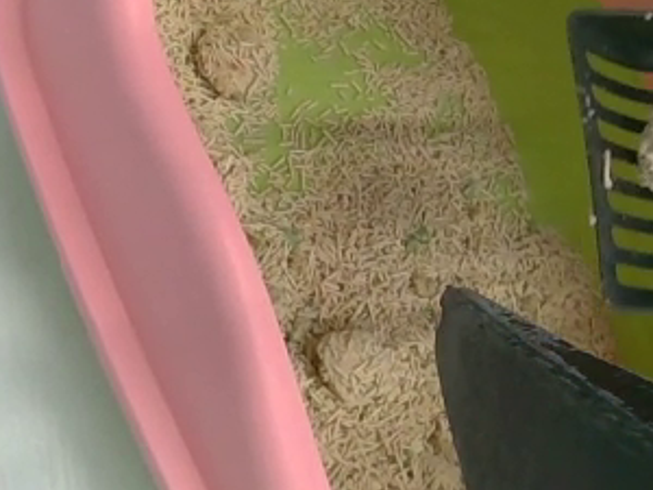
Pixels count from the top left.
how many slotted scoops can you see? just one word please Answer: one
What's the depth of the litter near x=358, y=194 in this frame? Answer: about 414 millimetres
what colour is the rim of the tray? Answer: the rim is pink.
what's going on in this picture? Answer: a pink-rimmed tray with a green bottom holds lots of small tan pellets with a few clumps, with a dark slotted scoop at the right and a dark pointed piece at the lower right.
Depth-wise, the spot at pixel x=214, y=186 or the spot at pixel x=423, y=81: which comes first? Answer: the spot at pixel x=214, y=186
